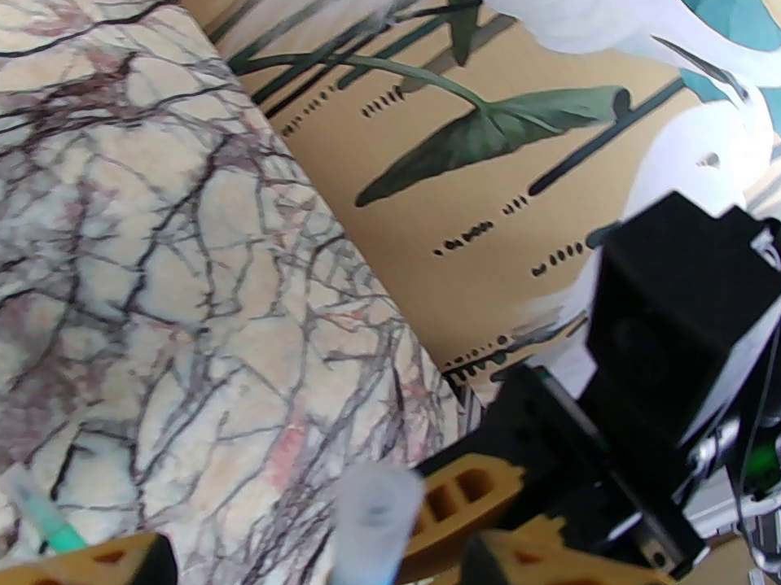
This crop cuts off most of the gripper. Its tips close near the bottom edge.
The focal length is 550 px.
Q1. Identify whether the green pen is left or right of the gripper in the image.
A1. left

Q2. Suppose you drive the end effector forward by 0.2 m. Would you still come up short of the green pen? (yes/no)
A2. no

